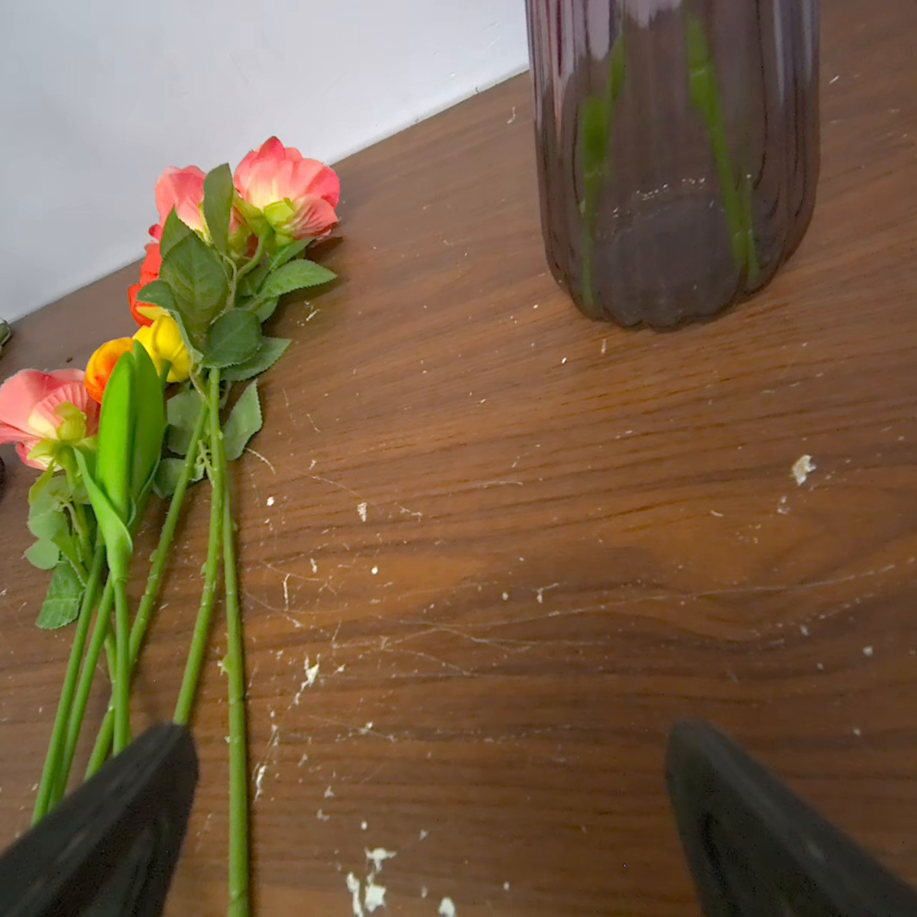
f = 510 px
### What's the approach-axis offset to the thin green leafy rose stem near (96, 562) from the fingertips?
About 16.3 centimetres.

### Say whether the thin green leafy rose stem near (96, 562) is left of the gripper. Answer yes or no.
Yes.

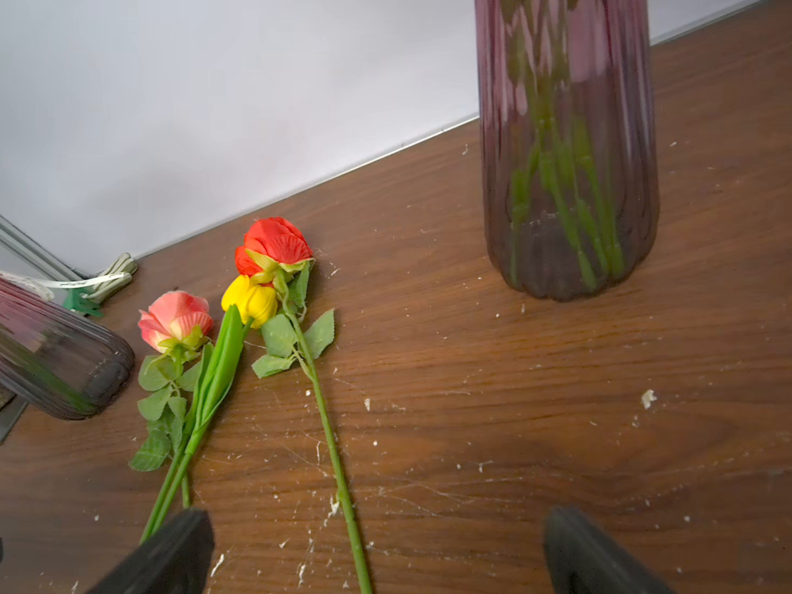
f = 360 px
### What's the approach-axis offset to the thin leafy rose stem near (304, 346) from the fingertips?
About 21.7 centimetres.

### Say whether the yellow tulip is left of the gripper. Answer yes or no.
Yes.

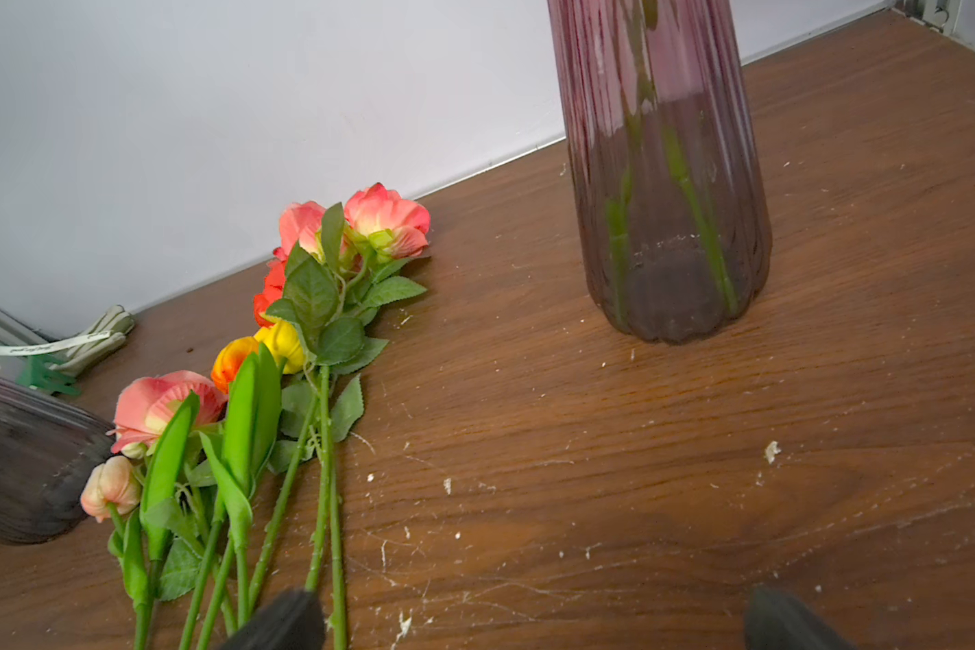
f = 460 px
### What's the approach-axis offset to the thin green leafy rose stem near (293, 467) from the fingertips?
About 18.5 centimetres.

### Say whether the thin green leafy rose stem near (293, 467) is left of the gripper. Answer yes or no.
Yes.

